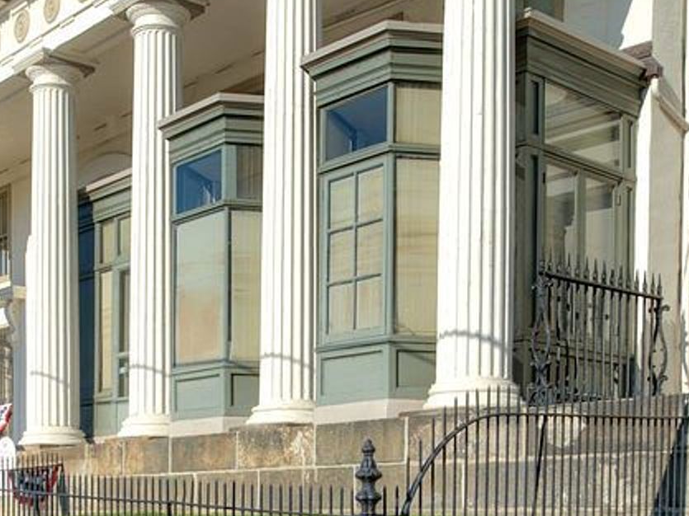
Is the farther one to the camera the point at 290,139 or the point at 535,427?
the point at 290,139

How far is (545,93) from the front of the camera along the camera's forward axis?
47.2 feet

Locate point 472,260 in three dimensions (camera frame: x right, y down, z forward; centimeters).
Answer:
(117, 1, 1300)

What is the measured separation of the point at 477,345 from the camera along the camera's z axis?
42.3 ft

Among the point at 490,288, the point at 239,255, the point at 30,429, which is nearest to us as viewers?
the point at 490,288

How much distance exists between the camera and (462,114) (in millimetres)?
13162

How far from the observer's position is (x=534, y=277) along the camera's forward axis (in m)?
14.1

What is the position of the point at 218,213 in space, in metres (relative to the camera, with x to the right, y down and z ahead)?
(-1.51, -0.53, 16.77)

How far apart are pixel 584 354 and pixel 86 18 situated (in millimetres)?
9017

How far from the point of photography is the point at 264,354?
48.7 feet

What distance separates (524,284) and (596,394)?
4.13ft

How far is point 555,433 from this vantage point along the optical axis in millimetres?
10697

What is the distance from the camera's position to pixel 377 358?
14.1 meters

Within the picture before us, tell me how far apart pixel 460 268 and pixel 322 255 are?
7.81 feet

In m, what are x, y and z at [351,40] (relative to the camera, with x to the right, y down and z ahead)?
(0.07, -2.26, 14.54)

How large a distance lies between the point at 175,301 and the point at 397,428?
5.45 m

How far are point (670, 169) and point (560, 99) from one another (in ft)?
5.82

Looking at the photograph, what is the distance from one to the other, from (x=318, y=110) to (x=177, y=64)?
3.60 meters

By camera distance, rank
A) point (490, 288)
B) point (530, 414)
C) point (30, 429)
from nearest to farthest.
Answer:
1. point (530, 414)
2. point (490, 288)
3. point (30, 429)

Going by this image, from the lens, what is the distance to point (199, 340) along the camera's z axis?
669 inches

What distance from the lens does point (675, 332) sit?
1523 centimetres

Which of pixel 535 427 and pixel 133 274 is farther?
pixel 133 274

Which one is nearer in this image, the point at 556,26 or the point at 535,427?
the point at 535,427
